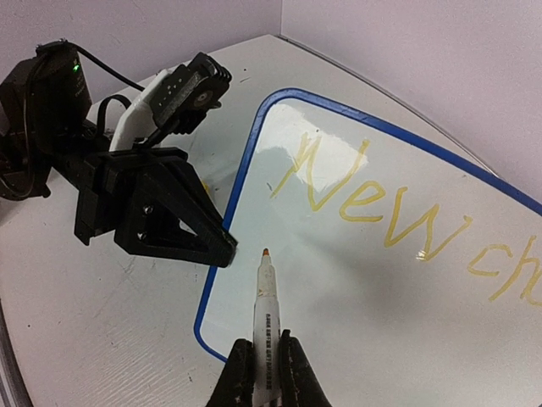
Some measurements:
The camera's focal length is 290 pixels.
Query: Judging from the image, how far is the spot at pixel (208, 91) from the spot at pixel (102, 170)? In cm, please.
Result: 8.2 cm
Query: how much deeper in the frame is the spot at pixel (373, 52) than the spot at pixel (208, 91)
In cm, please.
Result: 34.8 cm
Query: how far past the spot at pixel (278, 242) is the spot at pixel (86, 363), depth-wise
In cm, please.
Result: 5.6 cm
Query: Who's closer to the camera, the spot at pixel (312, 252) or the spot at pixel (453, 205)?
Result: the spot at pixel (453, 205)
Query: 30 cm: is the spot at pixel (102, 170) farther than that from the camera? True or false?
Result: false
Query: Roughly how far is the spot at pixel (373, 52) from the spot at pixel (453, 205) in the actual scene? In cm, please.
Result: 51.7 cm
Query: What is the direct line distance between the spot at pixel (278, 242) and the spot at pixel (312, 252)? In cm, please.
Result: 2.1 cm
